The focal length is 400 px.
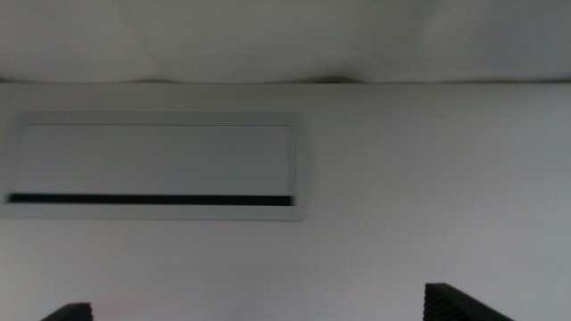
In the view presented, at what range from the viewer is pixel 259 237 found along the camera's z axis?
418 mm

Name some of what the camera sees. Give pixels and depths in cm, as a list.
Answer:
- panel [152, 165]: 46.0 cm

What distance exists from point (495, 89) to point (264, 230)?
300mm

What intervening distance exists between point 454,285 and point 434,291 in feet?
1.041

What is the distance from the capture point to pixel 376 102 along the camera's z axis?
0.462 meters

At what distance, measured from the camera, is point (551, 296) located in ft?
1.242

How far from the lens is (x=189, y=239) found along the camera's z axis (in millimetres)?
424

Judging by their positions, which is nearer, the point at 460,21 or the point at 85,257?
the point at 460,21

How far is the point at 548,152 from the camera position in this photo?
0.425 m

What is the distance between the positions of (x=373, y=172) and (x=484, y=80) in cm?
17.5

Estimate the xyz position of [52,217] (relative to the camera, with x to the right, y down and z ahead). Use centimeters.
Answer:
(-25.5, 6.2, 44.5)

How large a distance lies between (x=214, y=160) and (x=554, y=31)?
14.38 inches

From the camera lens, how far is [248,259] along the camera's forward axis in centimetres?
41.1

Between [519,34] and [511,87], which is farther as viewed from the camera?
[511,87]

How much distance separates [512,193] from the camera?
0.416m

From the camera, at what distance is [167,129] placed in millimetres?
475

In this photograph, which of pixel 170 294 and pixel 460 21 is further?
pixel 170 294

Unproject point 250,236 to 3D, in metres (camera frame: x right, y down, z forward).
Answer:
(-0.036, 0.079, 0.420)
